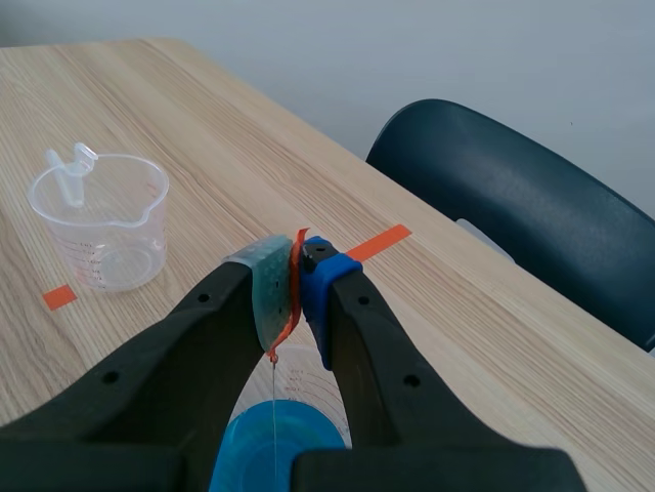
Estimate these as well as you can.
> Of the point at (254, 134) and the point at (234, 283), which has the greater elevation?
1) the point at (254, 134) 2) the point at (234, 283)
2)
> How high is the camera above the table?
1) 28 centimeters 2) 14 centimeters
1)
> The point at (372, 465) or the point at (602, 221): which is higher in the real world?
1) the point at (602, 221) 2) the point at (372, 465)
2)
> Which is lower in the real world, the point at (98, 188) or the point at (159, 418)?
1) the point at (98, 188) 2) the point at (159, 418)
1)
